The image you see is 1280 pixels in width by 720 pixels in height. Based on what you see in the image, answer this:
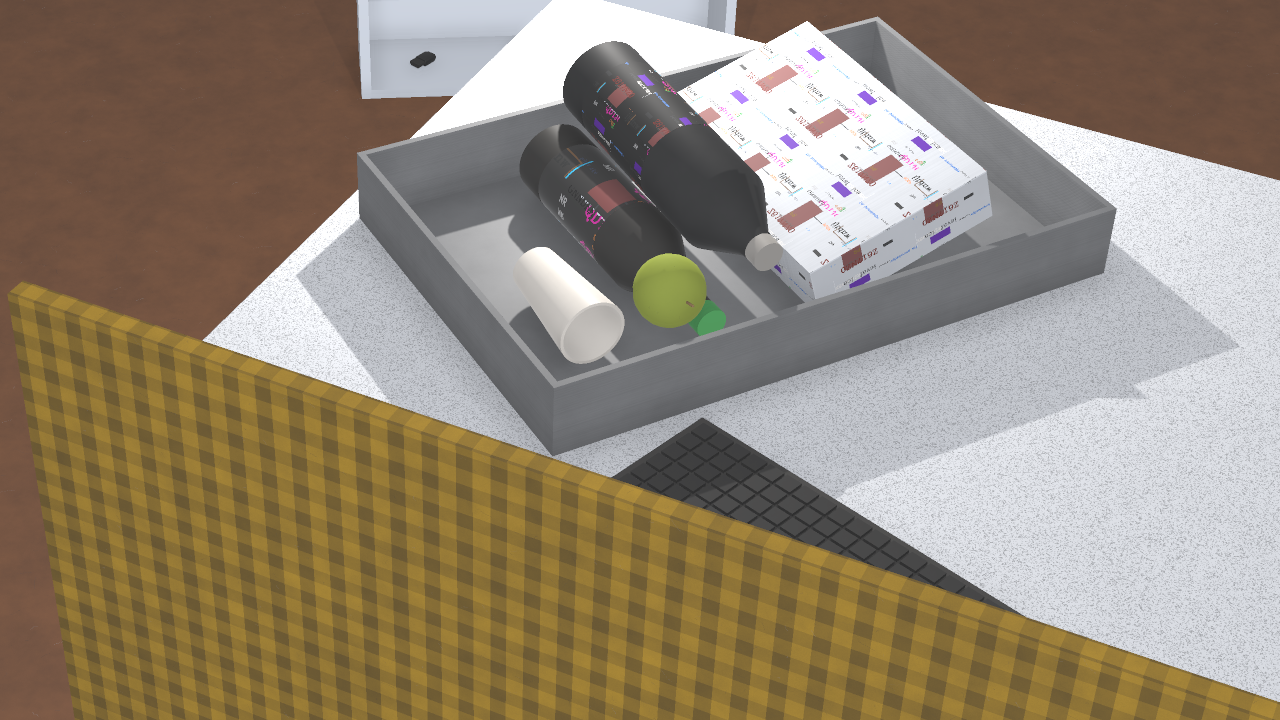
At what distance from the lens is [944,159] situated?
85.74 inches

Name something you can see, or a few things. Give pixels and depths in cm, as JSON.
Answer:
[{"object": "box", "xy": [839, 163], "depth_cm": 220.4}]

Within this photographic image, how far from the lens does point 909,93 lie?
2.429m

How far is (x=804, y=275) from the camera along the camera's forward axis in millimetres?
2128

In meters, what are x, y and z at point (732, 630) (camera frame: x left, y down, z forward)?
(-0.067, 0.195, 1.669)

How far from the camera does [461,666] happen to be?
71.79 inches

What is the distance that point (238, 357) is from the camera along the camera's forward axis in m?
1.756

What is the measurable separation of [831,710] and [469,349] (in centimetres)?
57.2

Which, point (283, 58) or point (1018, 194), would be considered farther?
point (283, 58)

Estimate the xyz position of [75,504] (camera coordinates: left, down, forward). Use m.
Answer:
(0.468, 0.120, 1.921)

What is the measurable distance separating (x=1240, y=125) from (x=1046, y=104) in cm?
33.6

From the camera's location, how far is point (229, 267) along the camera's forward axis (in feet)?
11.750

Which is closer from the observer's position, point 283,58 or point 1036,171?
point 1036,171

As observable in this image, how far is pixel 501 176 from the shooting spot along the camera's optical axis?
2.306 m

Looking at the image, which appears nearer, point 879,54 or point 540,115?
point 540,115

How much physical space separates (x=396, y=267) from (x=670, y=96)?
0.305m

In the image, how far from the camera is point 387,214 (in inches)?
85.80

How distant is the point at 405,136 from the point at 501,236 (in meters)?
1.701
